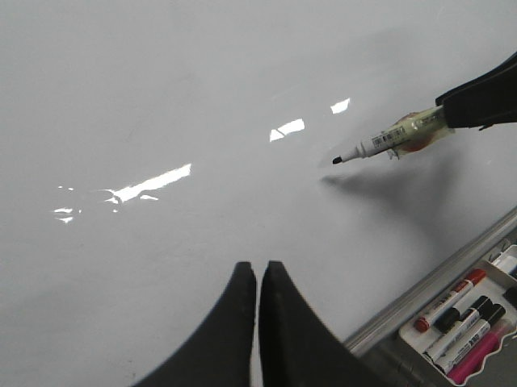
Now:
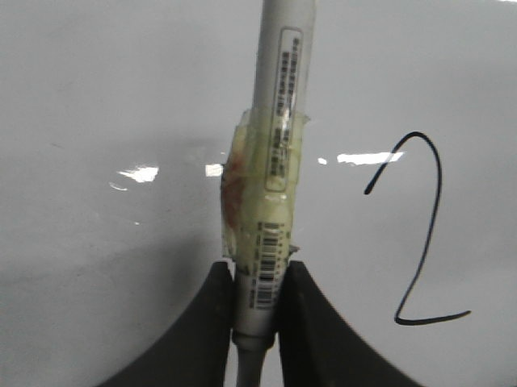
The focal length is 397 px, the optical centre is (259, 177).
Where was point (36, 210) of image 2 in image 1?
[161, 240]
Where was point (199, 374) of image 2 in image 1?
on the gripper
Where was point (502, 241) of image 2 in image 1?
[420, 166]
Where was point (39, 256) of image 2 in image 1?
[171, 263]
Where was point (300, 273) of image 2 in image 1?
on the gripper
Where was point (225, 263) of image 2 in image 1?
on the gripper
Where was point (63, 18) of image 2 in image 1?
[138, 132]
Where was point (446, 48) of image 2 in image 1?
[348, 60]
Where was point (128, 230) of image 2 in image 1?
[209, 235]
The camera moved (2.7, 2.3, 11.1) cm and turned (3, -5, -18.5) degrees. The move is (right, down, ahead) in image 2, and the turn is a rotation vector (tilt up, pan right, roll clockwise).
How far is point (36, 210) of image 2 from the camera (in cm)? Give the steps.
In image 1: (161, 240)
Lens distortion: small
Corrected for the turn = (161, 240) rotated by (-3, 5, 18.5) degrees = (178, 231)
Parallax in x = 178 - 36 = 142 px
Pixels from centre = 178 - 259 = -81 px
Depth = (focal length × move right - pixels from centre × move ahead) / parallax = (397 × 2.7 - (-81) × 11.1) / 142 = (1071.9 - (-899.1)) / 142 = 1971 / 142 = 13.9 cm
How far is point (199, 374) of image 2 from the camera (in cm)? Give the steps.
In image 1: it moves with the camera, so can't triangulate
Estimated depth ≈ 6.3 cm
